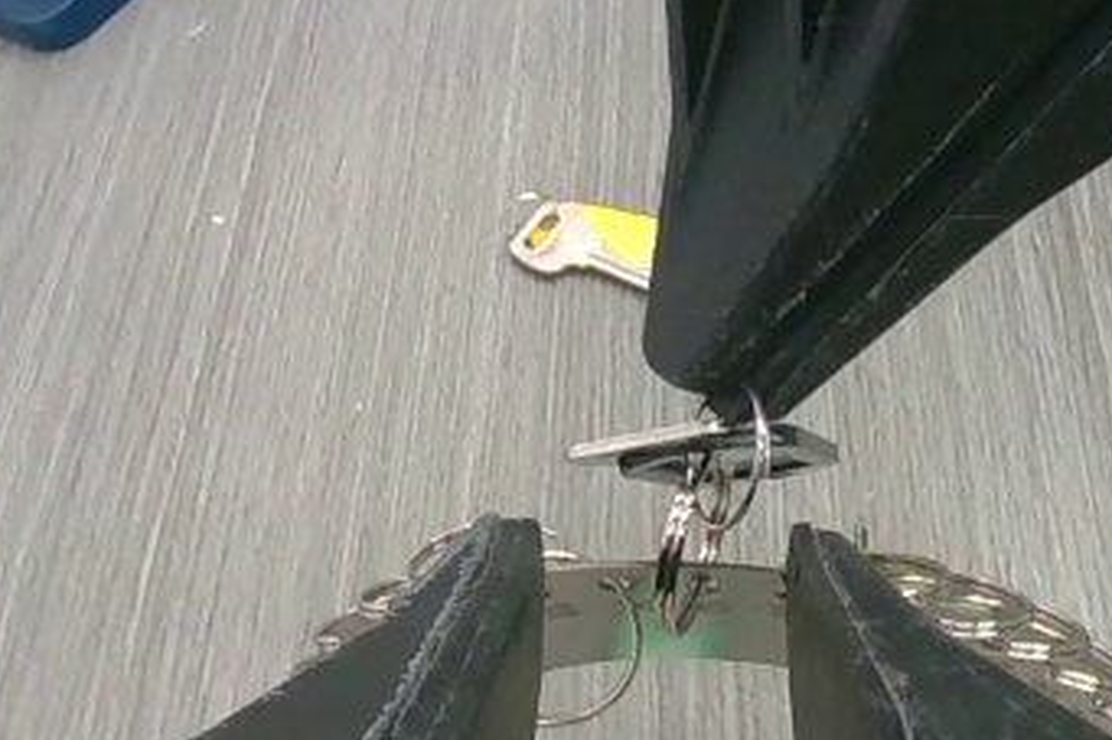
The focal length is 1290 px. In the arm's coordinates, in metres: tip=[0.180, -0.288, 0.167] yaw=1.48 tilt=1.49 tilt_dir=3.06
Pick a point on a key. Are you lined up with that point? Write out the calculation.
Key: at (702, 448)
Going straight down, the gripper lands at: (669, 579)
Offset right in the picture ≈ 0.006 m
Offset up in the picture ≈ 0.006 m
Picture right, in the arm's axes = (cos(yaw), sin(yaw)) = (cos(1.48), sin(1.48)) = (0.091, 0.996)
Picture up, in the arm's axes = (-sin(yaw), cos(yaw)) = (-0.996, 0.091)
Move = offset right · picture right + offset up · picture up = 0.006 · (0.091, 0.996) + 0.006 · (-0.996, 0.091) = (-0.005, 0.007) m
New position = tip + move = (0.180, -0.288) + (-0.005, 0.007) = (0.175, -0.281) m
Distance to move = √((-0.005)² + 0.007²) = 0.009 m
Lined up (within 0.02 m)? 0.009 < 0.02, so yes
